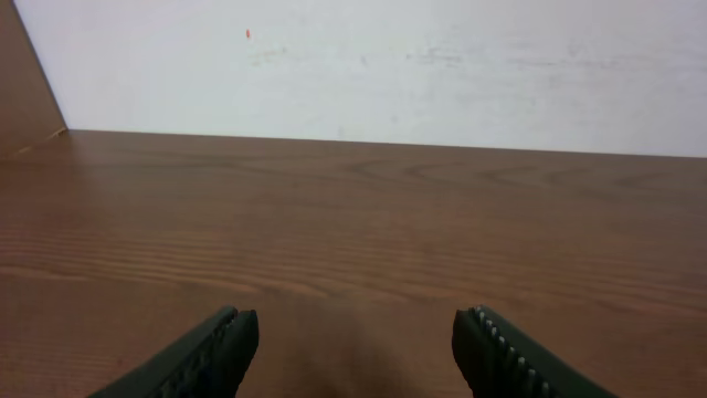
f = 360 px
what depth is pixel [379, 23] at From the viewpoint of this photo, pixel [379, 23] is 0.522m away.
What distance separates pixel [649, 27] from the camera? The camera is separated from pixel [649, 27] by 0.497m.
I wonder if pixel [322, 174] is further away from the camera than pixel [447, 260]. Yes.
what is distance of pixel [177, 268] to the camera The depth of pixel [177, 268] is 0.351m.
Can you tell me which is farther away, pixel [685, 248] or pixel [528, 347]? Of pixel [685, 248] and pixel [528, 347], the one farther from the camera is pixel [685, 248].
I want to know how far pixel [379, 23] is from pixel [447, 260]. The estimated distance from pixel [447, 260] to pixel [379, 23] is 0.359m.
